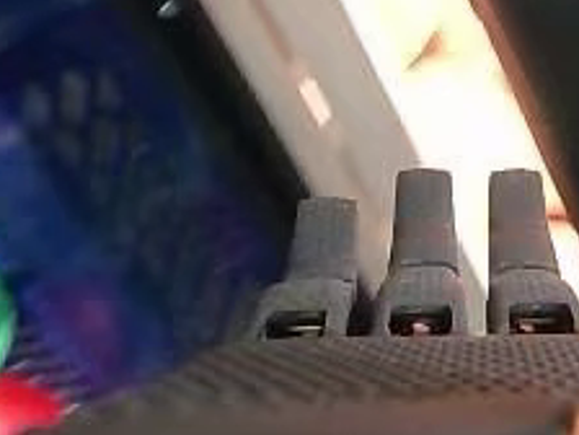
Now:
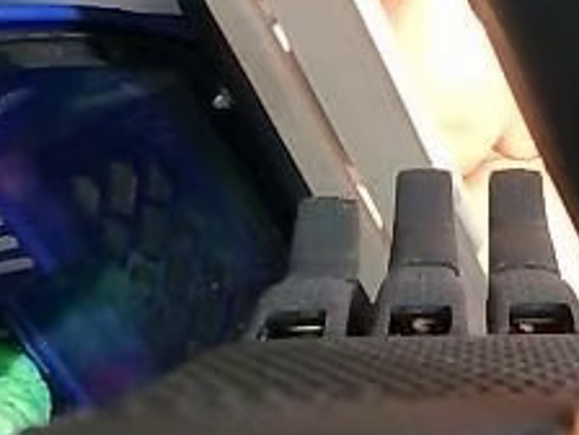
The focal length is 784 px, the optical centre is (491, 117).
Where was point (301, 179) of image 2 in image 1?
[244, 80]
